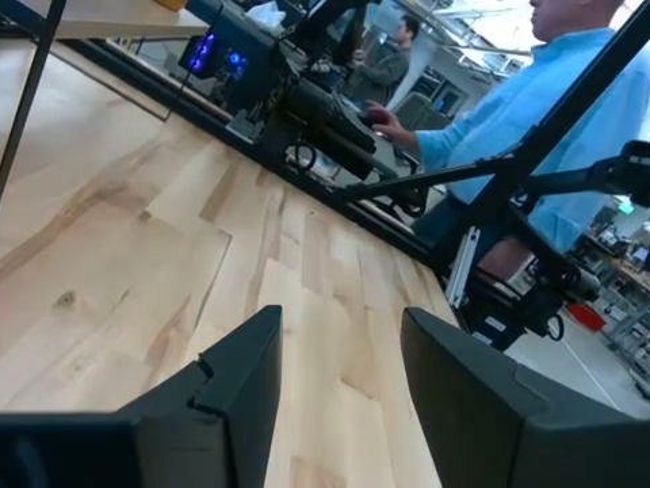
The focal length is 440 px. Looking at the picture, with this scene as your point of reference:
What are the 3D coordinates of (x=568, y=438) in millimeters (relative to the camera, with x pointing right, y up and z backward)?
(27, -22, -50)

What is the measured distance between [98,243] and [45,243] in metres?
0.04

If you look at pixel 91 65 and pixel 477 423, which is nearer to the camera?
pixel 477 423

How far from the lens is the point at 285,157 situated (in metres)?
0.74

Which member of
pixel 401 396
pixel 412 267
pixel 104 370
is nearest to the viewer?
pixel 104 370

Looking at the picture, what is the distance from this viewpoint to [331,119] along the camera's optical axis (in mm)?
722

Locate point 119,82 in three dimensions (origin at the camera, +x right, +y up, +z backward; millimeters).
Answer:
(-294, 232, -614)

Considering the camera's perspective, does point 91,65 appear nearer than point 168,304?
No

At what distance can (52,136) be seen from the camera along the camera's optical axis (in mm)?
386

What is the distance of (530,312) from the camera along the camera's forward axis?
3.006 feet

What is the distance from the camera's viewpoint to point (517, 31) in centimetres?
379.1

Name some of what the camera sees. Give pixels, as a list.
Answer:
- person [545,95]

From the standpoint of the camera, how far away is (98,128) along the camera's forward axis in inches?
17.88

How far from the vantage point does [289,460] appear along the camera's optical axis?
0.28 metres

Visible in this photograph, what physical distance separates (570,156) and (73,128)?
0.81 m

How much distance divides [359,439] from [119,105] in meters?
0.48

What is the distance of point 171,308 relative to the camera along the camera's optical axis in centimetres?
31.9

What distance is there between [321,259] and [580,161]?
57.9cm
